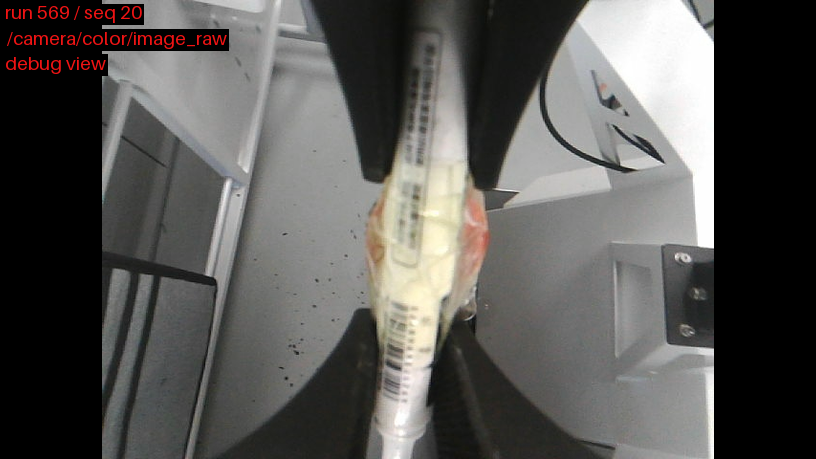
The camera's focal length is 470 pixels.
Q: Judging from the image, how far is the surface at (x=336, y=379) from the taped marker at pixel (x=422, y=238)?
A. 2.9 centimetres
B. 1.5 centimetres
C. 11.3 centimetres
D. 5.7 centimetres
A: A.
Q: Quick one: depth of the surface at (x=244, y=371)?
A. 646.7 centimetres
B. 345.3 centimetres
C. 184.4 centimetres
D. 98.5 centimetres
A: D.
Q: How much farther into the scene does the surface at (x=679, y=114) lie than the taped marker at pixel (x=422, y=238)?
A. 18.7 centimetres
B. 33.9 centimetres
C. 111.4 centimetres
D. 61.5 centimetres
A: B.
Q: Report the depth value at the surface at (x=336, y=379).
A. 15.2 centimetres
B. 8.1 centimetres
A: B.
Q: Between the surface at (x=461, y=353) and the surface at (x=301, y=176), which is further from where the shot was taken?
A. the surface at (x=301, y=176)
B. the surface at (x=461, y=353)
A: A.
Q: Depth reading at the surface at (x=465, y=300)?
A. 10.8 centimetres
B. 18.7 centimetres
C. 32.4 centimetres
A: A.
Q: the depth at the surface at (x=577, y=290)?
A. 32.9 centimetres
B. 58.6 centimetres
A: B.
